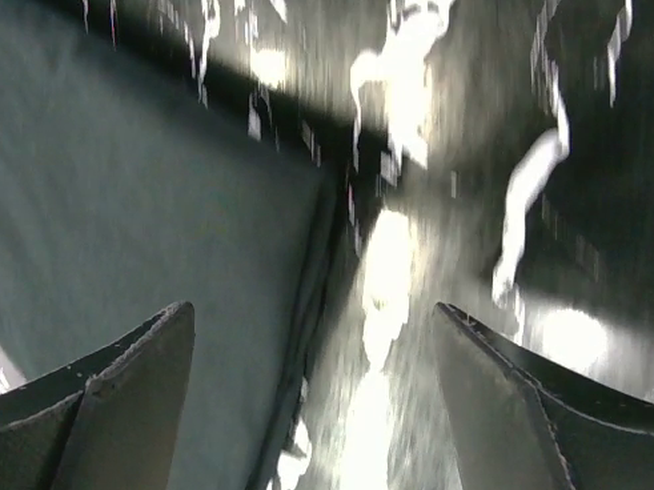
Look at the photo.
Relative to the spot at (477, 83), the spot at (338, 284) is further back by 0.052 meters.
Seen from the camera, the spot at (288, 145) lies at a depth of 0.177 meters.
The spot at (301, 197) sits 0.166 meters from the camera.
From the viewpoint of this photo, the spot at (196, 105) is 0.181 meters away.
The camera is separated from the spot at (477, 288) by 0.159 meters.
